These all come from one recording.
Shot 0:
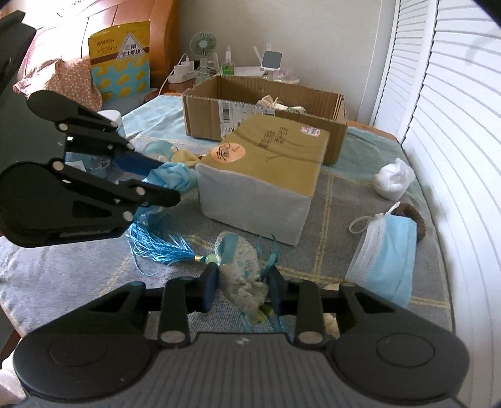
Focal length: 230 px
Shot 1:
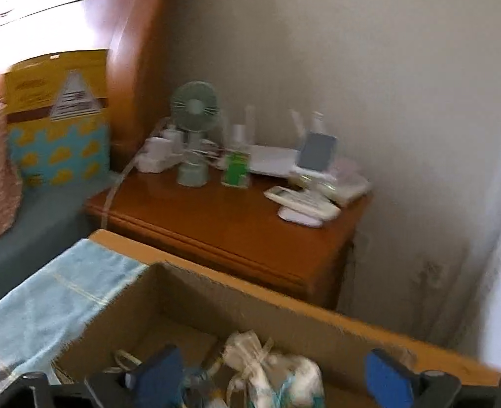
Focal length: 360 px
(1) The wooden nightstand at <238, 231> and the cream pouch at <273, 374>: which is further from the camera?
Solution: The wooden nightstand
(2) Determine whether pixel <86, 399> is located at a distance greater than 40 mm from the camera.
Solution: Yes
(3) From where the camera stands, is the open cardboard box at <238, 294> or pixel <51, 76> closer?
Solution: The open cardboard box at <238, 294>
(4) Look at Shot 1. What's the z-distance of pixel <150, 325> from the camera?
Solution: 319 mm
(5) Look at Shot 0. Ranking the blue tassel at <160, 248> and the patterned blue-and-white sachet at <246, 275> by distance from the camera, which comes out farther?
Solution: The blue tassel
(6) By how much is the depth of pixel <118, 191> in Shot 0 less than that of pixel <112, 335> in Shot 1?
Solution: 135 mm
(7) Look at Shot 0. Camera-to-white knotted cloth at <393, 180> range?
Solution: 226 mm
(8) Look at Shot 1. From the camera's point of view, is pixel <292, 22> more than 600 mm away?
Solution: Yes
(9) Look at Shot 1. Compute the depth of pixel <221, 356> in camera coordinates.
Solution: 289 mm
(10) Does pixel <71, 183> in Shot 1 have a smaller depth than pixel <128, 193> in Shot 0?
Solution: No
